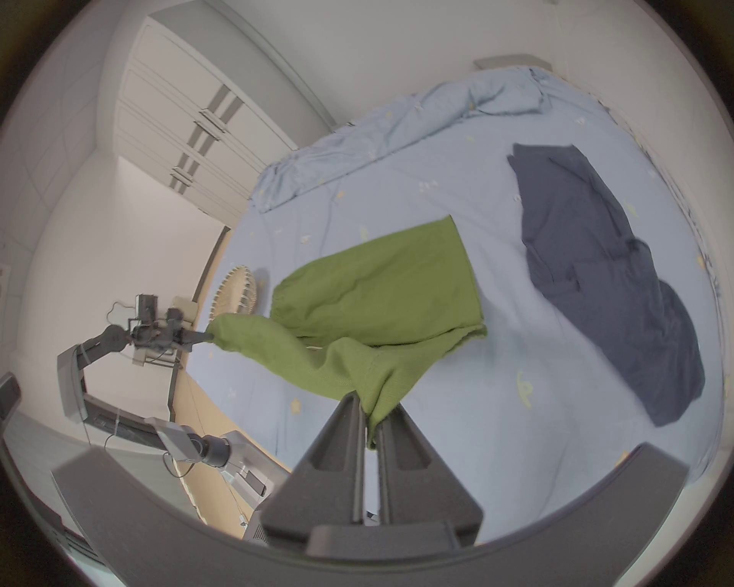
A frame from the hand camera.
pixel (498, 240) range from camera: 0.312m
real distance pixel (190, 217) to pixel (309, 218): 3.537m
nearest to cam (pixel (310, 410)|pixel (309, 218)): pixel (310, 410)
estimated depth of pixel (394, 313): 0.354m
